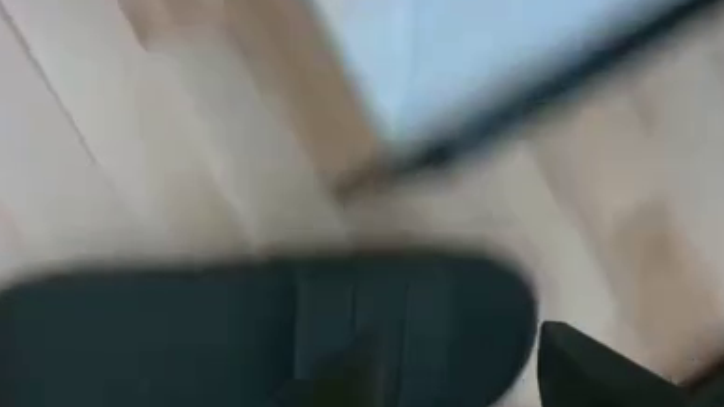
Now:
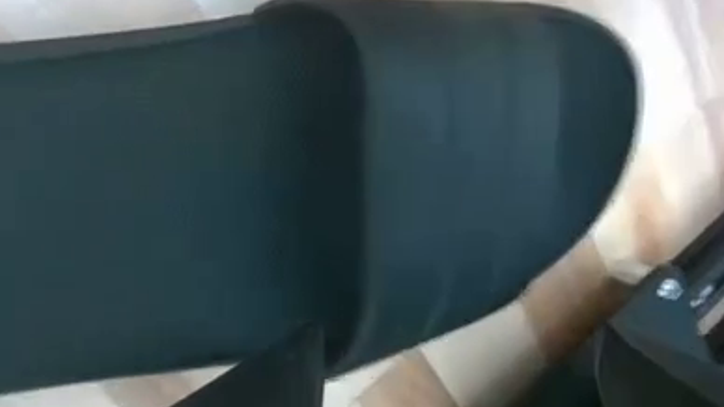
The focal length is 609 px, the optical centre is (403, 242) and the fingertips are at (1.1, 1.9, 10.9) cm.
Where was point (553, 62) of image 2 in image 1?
[449, 288]
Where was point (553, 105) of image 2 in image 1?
[450, 309]
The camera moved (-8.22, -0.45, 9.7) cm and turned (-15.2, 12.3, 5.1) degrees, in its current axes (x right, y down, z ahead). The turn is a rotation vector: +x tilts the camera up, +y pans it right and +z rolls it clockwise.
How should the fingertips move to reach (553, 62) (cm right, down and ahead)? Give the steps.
Same point in image 1: (449, 288)
Lens distortion: small
With the camera's turn undone = (449, 288) rotated by (15.2, -12.3, -5.1) degrees = (313, 126)
Shift in x = 313 - 553 = -240 px
Pixels from centre = 313 - 403 = -90 px
Depth = (focal length * move right - pixels from centre * move ahead) / shift = (609 * (-8.22) - (-90) * 9.7) / (-240) = (-5005.98 - (-873)) / (-240) = -4132.98 / (-240) = 17.2 cm
Right of the camera = (x - centre x) * depth / focal length = (553 - 403) * 17.2 / 609 = 4.2 cm
Down from the camera = (y - centre y) * depth / focal length = (62 - 242) * 17.2 / 609 = -5.1 cm
From the fingertips = (right, down, depth) - fingertips = (4.2, -5.1, 17.2) - (1.1, 1.9, 10.9) = (3.1, -7.0, 6.3) cm
Would the fingertips close on that exact spot? no
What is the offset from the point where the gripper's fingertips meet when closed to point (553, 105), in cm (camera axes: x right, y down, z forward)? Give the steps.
Same point in image 1: (450, 309)
Lens distortion: small
With the camera's turn undone = (450, 309) rotated by (15.2, -12.3, -5.1) degrees = (316, 147)
Shift in x = 316 - 553 = -237 px
Pixels from centre = 316 - 403 = -87 px
Depth = (focal length * move right - pixels from centre * move ahead) / shift = (609 * (-8.22) - (-87) * 9.7) / (-237) = (-5005.98 - (-843.9)) / (-237) = -4162.08 / (-237) = 17.6 cm
Right of the camera = (x - centre x) * depth / focal length = (553 - 403) * 17.6 / 609 = 4.3 cm
Down from the camera = (y - centre y) * depth / focal length = (105 - 242) * 17.6 / 609 = -4.0 cm
From the fingertips = (right, down, depth) - fingertips = (4.3, -4.0, 17.6) - (1.1, 1.9, 10.9) = (3.2, -5.9, 6.7) cm
Would the fingertips close on that exact spot? no
